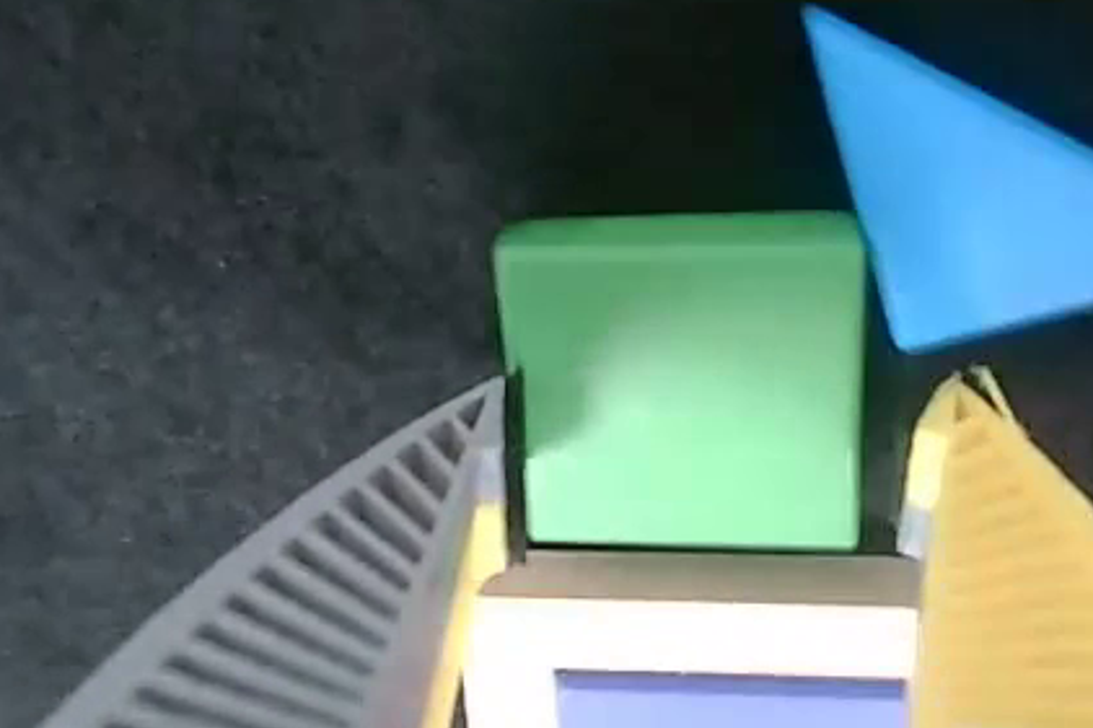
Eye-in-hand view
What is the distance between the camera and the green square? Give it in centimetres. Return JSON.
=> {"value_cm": 11.5}
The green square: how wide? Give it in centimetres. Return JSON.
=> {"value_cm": 3.3}
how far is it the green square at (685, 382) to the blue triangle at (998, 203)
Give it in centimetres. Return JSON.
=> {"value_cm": 3.4}
